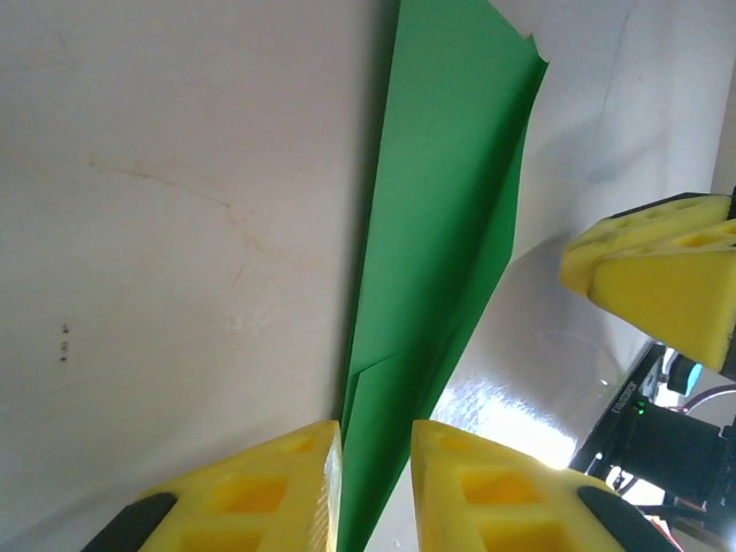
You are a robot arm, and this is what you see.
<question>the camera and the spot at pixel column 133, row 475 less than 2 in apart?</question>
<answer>No</answer>
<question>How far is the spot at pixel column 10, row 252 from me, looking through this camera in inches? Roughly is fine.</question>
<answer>3 in</answer>
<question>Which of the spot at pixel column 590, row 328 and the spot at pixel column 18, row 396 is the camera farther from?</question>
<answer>The spot at pixel column 590, row 328</answer>
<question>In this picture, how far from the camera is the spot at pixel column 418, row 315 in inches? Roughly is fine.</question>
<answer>6 in</answer>
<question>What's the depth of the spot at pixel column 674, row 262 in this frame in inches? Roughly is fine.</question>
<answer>5 in</answer>
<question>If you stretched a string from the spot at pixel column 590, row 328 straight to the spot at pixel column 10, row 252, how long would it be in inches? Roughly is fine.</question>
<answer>11 in</answer>
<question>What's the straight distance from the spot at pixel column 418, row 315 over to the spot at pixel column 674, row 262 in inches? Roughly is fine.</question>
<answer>3 in</answer>
